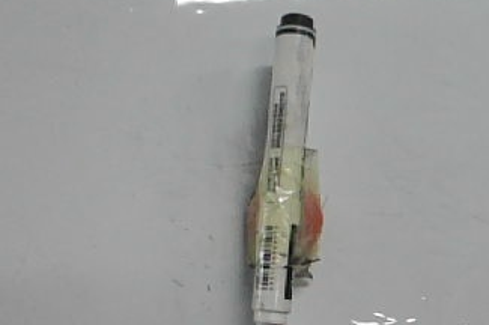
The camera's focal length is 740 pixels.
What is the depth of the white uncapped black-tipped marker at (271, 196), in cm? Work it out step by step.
True span ≈ 1.6 cm
Edge pixels: (256, 195), (299, 199)
Span in the image = √((299 − 256)² + (199 − 195)²) = 43 px
Depth = focal length × true span / span in the image = 740 × 1.6 / 43 = 27.5 cm
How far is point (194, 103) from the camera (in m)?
0.29
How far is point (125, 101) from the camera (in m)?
0.28
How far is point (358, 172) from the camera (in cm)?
30.0
